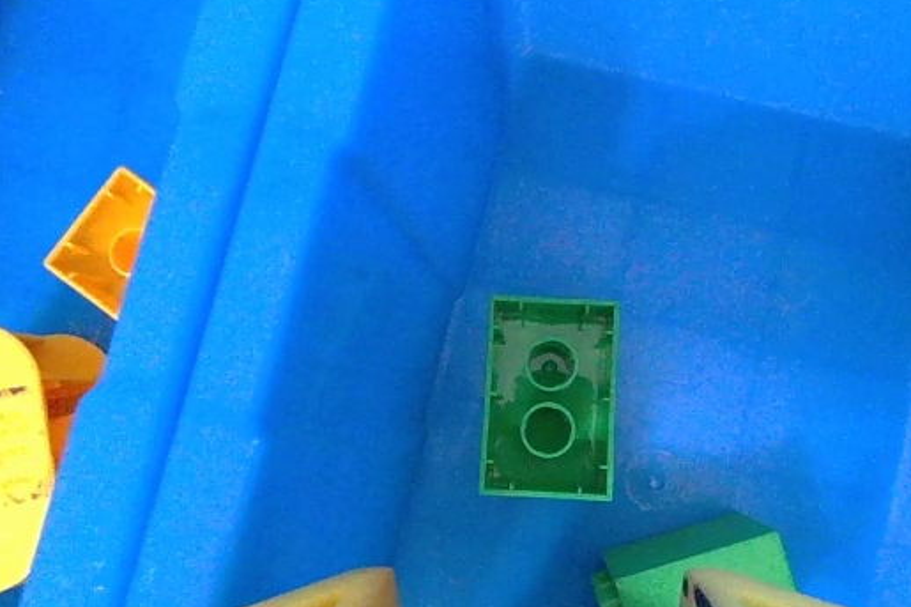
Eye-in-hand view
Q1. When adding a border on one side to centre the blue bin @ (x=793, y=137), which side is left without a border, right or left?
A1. left

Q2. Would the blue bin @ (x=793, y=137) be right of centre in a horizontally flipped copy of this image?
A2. no

